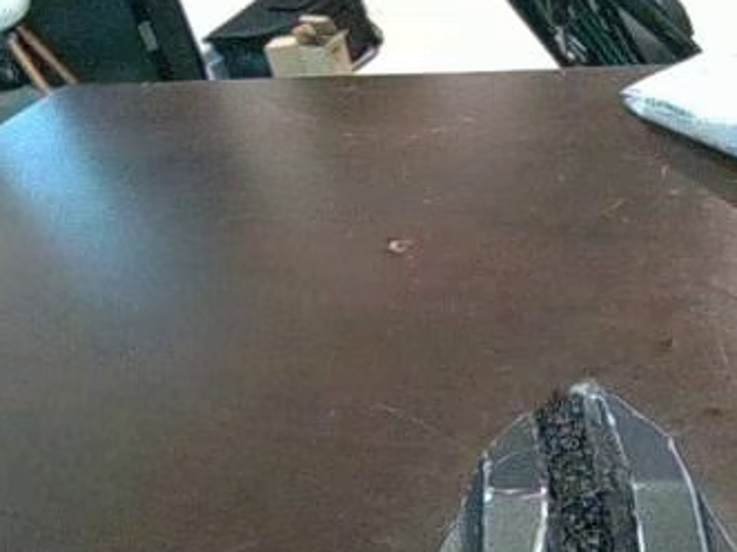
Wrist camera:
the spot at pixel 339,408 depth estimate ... 43 centimetres
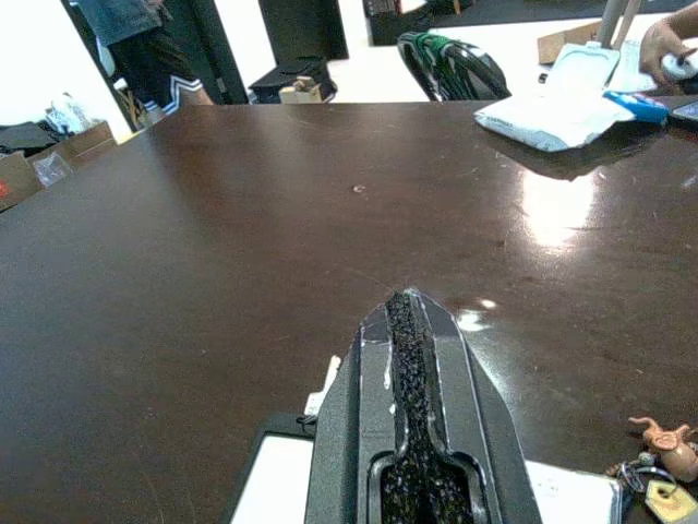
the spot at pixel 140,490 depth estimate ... 28 centimetres
